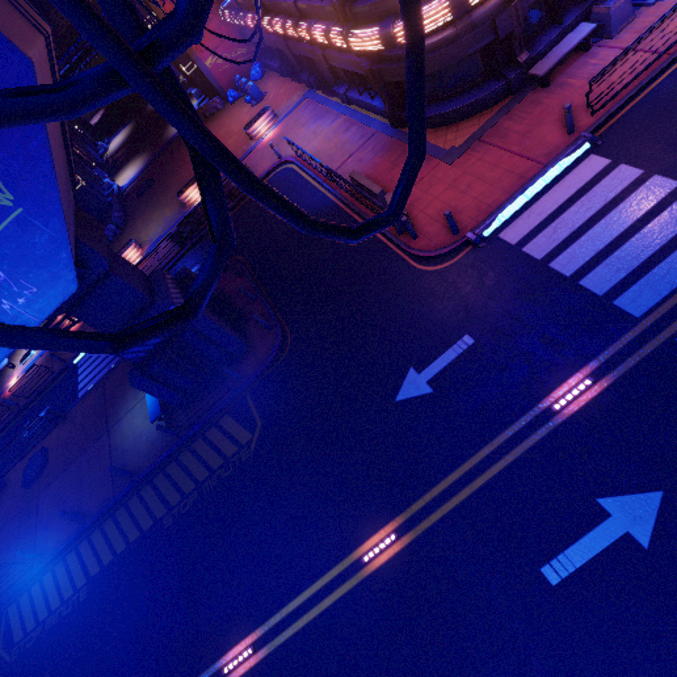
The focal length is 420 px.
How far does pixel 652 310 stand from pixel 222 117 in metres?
32.0

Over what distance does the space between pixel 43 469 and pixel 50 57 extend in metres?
18.8

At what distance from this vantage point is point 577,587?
8.89 meters

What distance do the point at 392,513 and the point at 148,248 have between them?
2389cm

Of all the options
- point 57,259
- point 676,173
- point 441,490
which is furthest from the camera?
point 676,173

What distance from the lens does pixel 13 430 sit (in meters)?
25.2

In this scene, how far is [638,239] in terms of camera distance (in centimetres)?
1167

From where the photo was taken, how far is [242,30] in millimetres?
30068

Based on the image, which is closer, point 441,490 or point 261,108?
point 441,490

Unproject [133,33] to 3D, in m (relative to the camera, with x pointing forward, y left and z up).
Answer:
(1.29, 0.66, 0.97)

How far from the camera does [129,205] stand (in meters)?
33.6

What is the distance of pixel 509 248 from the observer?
13552 mm

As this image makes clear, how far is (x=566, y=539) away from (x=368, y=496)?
4.83 meters

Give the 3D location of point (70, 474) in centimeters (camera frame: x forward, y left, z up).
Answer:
(1956, 1288, -649)

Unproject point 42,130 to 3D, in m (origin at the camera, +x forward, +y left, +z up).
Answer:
(8.19, 6.04, 4.24)

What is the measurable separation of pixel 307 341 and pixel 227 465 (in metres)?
5.38

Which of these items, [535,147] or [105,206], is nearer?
[535,147]

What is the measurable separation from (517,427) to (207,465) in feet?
35.6

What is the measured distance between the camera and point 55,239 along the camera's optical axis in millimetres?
9472

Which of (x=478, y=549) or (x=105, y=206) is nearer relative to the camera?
(x=478, y=549)

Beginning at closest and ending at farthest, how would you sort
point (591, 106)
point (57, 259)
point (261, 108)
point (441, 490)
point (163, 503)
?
point (57, 259)
point (441, 490)
point (591, 106)
point (163, 503)
point (261, 108)

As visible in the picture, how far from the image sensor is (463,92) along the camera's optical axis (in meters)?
16.9

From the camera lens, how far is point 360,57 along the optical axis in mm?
18093
